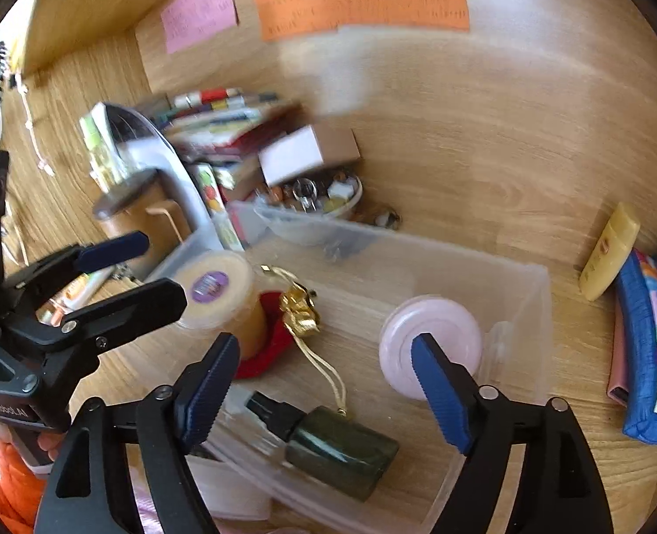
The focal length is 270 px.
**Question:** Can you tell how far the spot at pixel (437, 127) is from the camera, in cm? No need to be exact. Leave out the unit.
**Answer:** 21

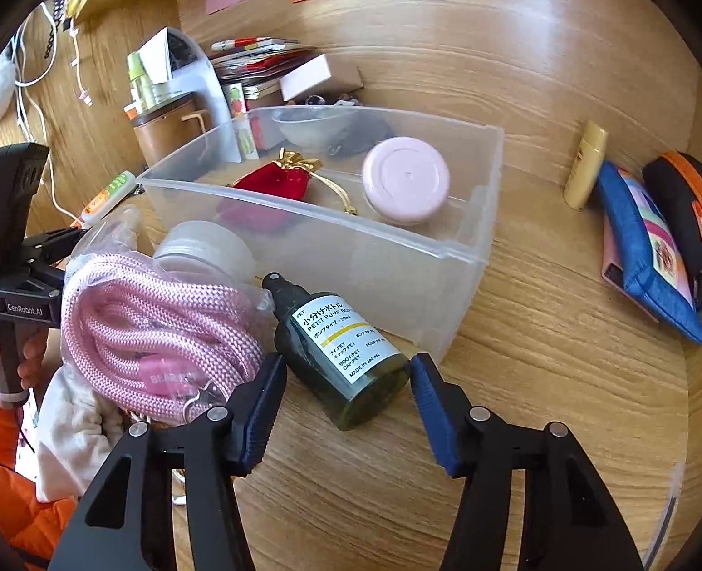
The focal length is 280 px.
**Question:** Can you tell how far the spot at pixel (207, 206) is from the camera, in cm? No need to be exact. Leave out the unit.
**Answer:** 14

